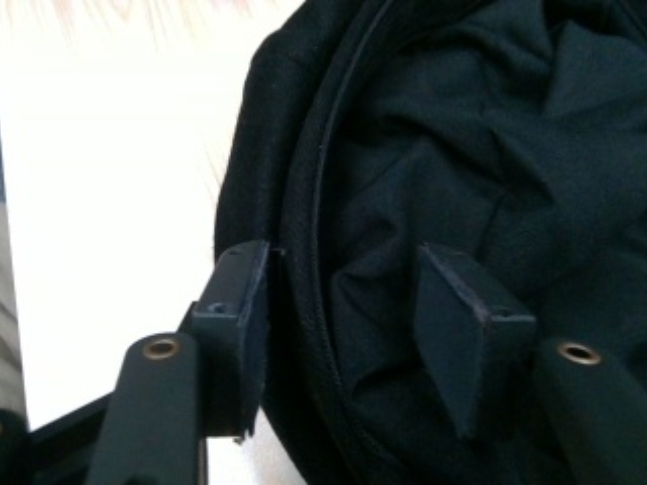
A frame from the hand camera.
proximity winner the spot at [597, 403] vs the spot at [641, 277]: spot at [597, 403]
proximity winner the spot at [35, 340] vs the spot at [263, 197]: spot at [263, 197]
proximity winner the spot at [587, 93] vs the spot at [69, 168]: spot at [587, 93]
